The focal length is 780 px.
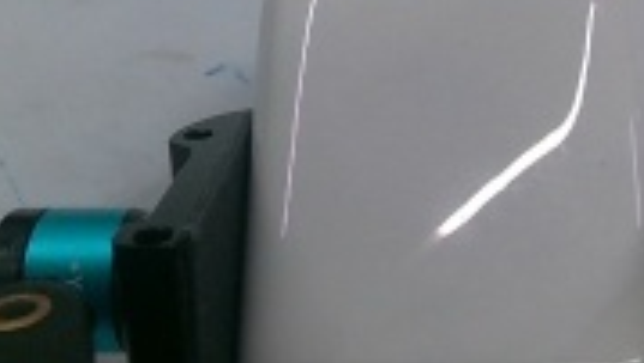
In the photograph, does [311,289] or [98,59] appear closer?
[311,289]

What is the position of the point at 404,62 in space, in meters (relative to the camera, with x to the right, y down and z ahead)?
(0.009, -0.012, 0.080)

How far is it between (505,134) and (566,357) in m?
0.022

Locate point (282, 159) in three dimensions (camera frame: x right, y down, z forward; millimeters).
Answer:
(-4, -2, 78)

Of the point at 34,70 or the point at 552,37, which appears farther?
the point at 34,70

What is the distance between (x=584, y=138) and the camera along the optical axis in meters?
0.075

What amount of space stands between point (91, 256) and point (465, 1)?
0.046 meters

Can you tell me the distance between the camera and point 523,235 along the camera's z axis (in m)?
0.073

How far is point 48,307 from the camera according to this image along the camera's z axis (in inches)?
2.69

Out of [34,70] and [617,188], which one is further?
[34,70]

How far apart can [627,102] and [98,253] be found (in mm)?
54

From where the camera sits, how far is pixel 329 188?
0.076 m

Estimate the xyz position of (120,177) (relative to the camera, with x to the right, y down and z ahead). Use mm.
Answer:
(-29, -1, 117)

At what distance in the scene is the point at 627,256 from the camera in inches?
2.82

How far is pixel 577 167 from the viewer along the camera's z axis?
0.074 meters

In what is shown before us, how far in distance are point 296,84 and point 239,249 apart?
0.059 ft

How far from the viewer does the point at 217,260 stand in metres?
0.074

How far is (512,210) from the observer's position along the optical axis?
0.241ft

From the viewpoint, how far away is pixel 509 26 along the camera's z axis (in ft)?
0.265

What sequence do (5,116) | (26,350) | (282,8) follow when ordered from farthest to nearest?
1. (5,116)
2. (282,8)
3. (26,350)

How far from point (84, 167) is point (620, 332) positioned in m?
0.081

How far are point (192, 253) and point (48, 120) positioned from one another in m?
0.064

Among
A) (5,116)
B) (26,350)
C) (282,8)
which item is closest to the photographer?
(26,350)
